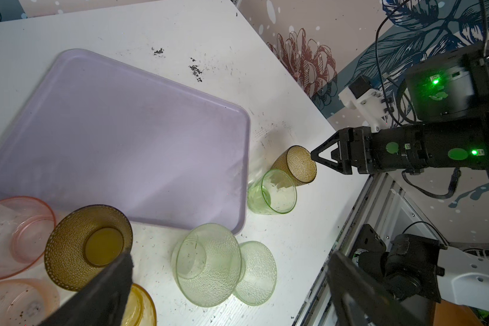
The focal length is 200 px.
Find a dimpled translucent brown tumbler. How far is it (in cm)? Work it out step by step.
Position in the image: (294, 161)
Opposite edges: (281, 154), (315, 177)
Apparent size = √((315 - 281)² + (177 - 154)²) = 41 px
Physical size ≈ 7.8 cm
Distance = focal length × physical size / apparent size = 200 × 7.8 / 41 = 38.0 cm
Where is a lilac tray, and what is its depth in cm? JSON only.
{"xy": [119, 138], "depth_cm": 35.1}
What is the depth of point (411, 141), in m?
0.261
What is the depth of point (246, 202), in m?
0.391
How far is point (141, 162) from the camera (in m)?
0.350
